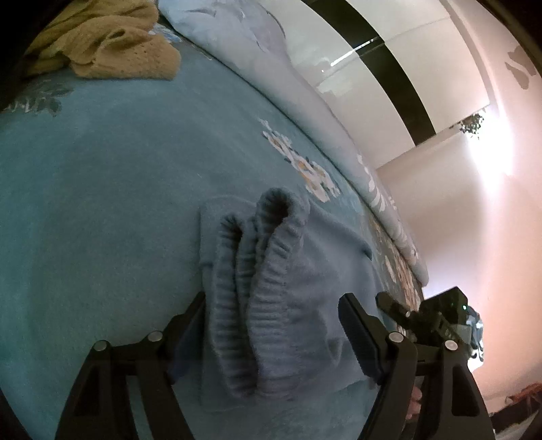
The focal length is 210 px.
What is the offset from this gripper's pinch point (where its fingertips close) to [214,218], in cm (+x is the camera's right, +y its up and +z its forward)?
(-4.1, 4.9, 1.4)

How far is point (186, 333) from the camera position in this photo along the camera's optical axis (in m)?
0.076

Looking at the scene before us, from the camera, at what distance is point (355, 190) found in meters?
0.589

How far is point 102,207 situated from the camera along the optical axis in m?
0.090

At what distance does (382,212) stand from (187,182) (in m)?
0.665

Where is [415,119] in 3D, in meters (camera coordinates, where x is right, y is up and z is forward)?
(1.297, 1.084, 1.349)

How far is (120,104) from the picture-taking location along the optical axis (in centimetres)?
12.0

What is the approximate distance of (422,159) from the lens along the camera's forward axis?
2656mm

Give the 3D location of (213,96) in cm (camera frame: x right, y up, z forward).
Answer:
(-8.8, 20.7, 24.6)

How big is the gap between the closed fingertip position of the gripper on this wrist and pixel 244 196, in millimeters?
103

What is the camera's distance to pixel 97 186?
0.296 ft

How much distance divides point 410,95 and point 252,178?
6.374 ft

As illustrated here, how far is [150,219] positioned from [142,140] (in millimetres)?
74

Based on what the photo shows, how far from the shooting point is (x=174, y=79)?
0.195 metres

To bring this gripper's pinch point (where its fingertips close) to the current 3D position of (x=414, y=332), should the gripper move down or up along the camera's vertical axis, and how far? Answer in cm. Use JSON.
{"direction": "down", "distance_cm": 6.2}

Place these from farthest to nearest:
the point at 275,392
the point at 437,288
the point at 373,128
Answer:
the point at 437,288
the point at 373,128
the point at 275,392

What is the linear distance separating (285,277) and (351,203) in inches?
17.13

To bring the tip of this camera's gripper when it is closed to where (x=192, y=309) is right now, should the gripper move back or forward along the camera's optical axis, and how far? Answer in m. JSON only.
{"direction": "back", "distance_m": 0.039}

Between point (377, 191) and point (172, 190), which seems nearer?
point (172, 190)

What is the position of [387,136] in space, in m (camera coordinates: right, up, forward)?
(1.046, 0.931, 1.556)

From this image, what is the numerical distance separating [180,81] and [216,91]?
0.070 metres

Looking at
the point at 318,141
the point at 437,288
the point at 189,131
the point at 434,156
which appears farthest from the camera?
the point at 434,156

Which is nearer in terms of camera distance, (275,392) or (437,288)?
(275,392)

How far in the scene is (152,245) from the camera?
108 mm

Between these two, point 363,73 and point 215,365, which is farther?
point 363,73

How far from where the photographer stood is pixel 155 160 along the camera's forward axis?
133 millimetres

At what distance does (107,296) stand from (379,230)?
0.692 meters
